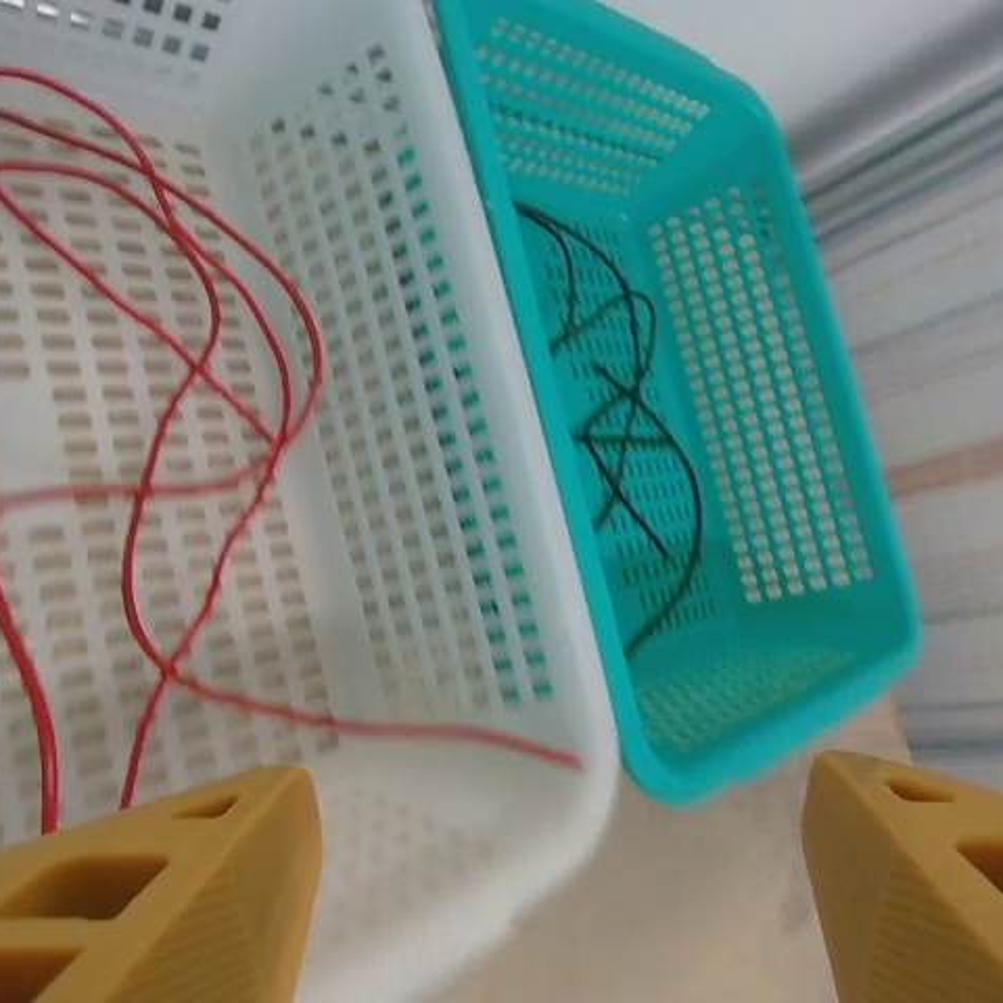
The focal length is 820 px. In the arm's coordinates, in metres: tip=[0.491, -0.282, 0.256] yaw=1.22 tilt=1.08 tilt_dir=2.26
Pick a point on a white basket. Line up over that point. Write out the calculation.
White basket: pixel (404, 579)
Where the gripper would land: (47, 821)
Error right in the image: about 0.094 m
Error up in the image: about 0.088 m
Image right, in the arm's axes = (cos(yaw), sin(yaw)) = (cos(1.22), sin(1.22)) = (0.344, 0.939)
Image up, in the arm's axes = (-sin(yaw), cos(yaw)) = (-0.939, 0.344)
Move = error right * image right + error up * image up = 0.094 * (0.344, 0.939) + 0.088 * (-0.939, 0.344) = (-0.050, 0.119) m
New position = tip + move = (0.491, -0.282) + (-0.050, 0.119) = (0.441, -0.163) m
Distance to move = sqrt((-0.050)^2 + 0.119^2) = 0.129 m
Lined up before moving (within 0.02 m)? 0.129 >= 0.02, so no
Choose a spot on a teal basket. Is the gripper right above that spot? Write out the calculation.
Teal basket: pixel (744, 573)
Where the gripper would land: (47, 821)
Error right in the image: about 0.352 m
Error up in the image: about 0.154 m
Image right, in the arm's axes = (cos(yaw), sin(yaw)) = (cos(1.22), sin(1.22)) = (0.344, 0.939)
Image up, in the arm's axes = (-sin(yaw), cos(yaw)) = (-0.939, 0.344)
Move = error right * image right + error up * image up = 0.352 * (0.344, 0.939) + 0.154 * (-0.939, 0.344) = (-0.024, 0.384) m
New position = tip + move = (0.491, -0.282) + (-0.024, 0.384) = (0.467, 0.102) m
Distance to move = sqrt((-0.024)^2 + 0.384^2) = 0.385 m
Lined up (within 0.02 m)? 0.385 >= 0.02, so no
